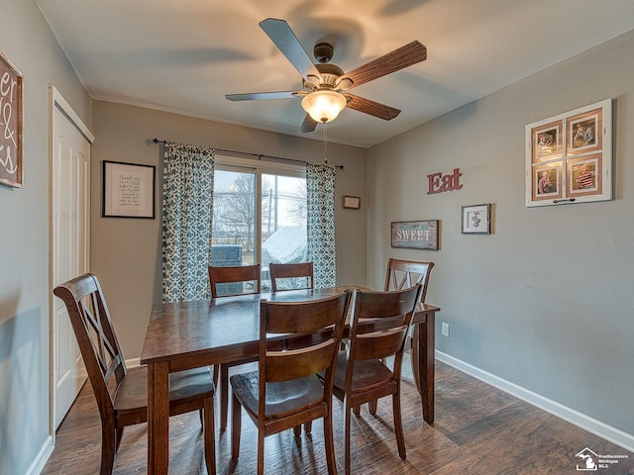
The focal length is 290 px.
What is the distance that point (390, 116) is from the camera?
221 cm

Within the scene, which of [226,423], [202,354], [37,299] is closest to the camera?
[202,354]

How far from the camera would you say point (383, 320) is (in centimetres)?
167

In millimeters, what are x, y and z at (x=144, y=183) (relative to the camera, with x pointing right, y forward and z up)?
(-1668, 2838, 521)

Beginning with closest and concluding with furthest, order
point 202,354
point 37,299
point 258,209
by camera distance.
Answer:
point 202,354, point 37,299, point 258,209

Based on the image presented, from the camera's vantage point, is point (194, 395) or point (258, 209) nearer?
point (194, 395)

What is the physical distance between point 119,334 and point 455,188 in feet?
11.5

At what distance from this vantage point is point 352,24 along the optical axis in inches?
68.2

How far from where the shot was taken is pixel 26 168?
1495mm

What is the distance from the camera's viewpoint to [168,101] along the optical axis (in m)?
2.76

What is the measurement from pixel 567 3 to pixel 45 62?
2.92m

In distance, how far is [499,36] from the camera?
6.03 ft

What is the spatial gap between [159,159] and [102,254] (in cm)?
104

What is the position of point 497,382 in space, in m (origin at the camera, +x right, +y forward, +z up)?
(1.53, 2.49, -1.23)

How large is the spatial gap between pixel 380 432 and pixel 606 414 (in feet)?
4.73

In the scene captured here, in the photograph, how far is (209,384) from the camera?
60.8 inches

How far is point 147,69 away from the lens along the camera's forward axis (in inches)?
88.3

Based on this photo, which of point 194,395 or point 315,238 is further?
point 315,238

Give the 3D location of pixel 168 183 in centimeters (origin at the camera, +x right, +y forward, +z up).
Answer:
(-143, 285, 52)

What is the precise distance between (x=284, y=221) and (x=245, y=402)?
238cm

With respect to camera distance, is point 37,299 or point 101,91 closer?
point 37,299

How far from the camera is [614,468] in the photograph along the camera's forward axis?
1622 millimetres

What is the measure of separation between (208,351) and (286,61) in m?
1.96
